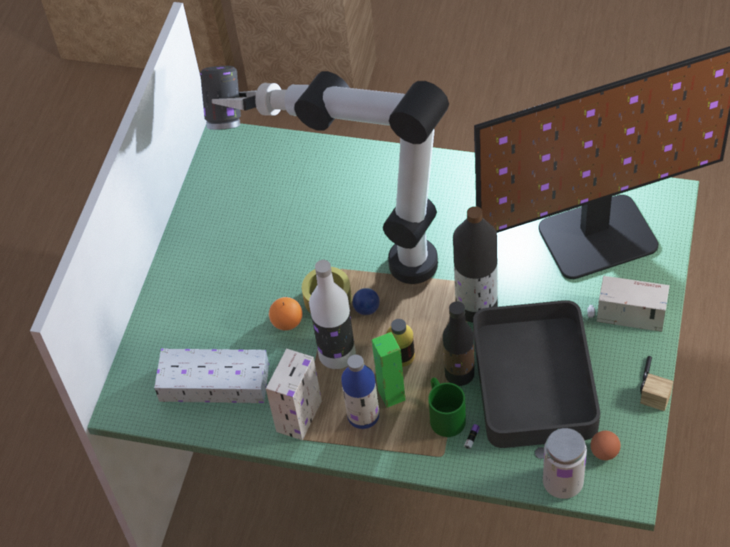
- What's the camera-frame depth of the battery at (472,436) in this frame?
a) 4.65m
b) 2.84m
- b
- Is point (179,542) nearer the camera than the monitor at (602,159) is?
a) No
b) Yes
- a
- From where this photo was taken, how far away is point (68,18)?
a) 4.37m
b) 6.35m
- a
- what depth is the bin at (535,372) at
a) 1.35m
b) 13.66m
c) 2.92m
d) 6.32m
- c
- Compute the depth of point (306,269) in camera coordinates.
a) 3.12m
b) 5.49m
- a
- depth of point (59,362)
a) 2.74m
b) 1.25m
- a
